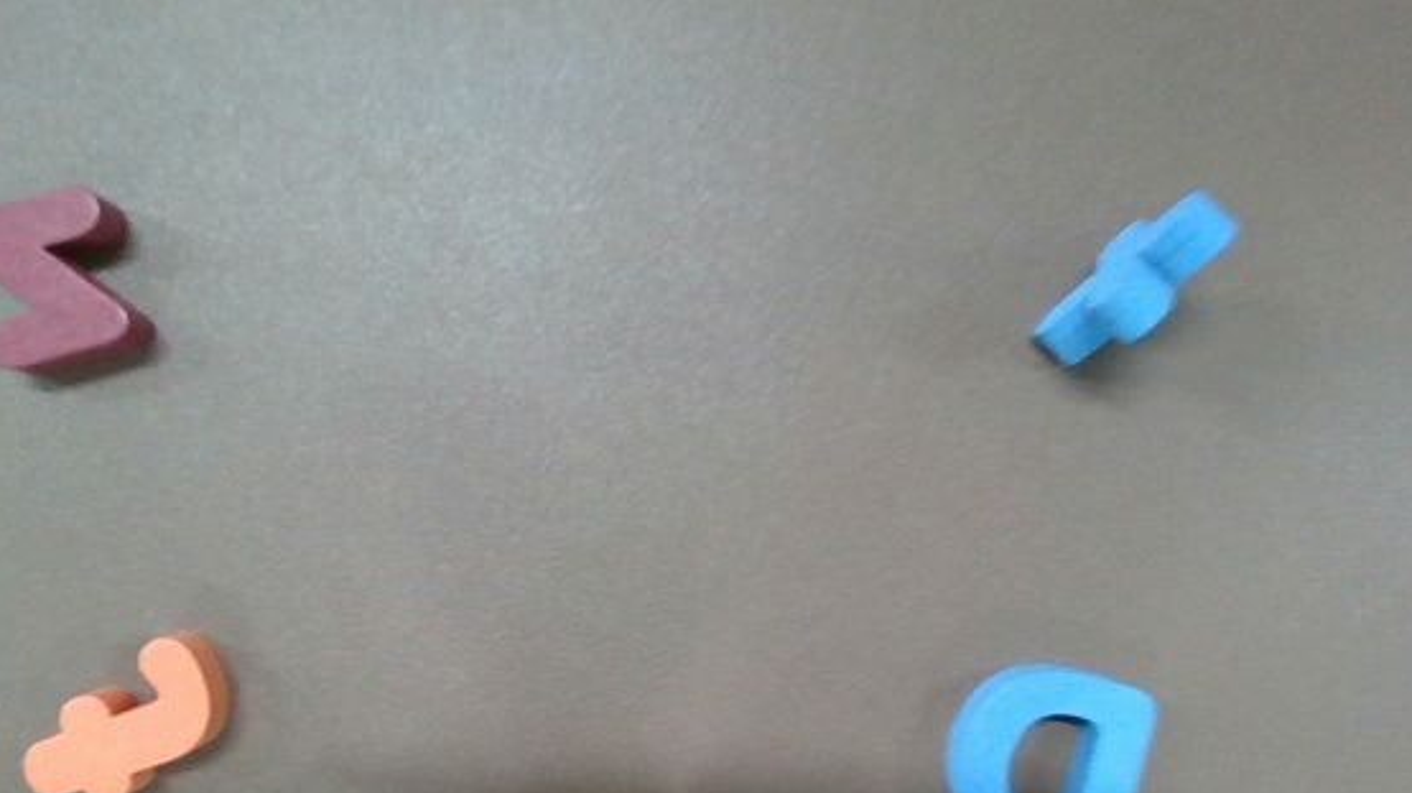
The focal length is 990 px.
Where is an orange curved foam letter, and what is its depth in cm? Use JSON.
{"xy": [133, 717], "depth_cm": 14.9}
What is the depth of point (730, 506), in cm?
15.8
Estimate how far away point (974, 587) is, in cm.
15.9
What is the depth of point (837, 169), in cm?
15.7
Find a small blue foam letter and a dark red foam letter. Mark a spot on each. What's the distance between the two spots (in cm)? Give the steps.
Small blue foam letter: at (1135, 279), depth ≈ 13.8 cm
Dark red foam letter: at (54, 284), depth ≈ 14.7 cm
Offset across the image ≈ 15.7 cm
Depth offset = 14.7 - 13.8 = 0.9 cm
Straight-line distance = √(offset across the image² + depth offset²) = √(15.7² + 0.9²) = 15.7 cm
